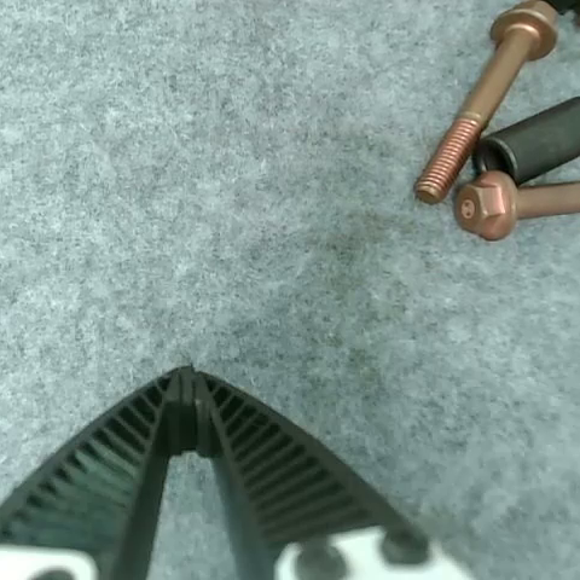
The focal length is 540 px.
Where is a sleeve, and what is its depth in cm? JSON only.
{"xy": [544, 140], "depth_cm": 16.2}
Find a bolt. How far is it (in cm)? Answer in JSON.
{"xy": [482, 104], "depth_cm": 17.4}
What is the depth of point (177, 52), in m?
0.187
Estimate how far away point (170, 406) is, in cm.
11.5
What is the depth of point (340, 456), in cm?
15.2
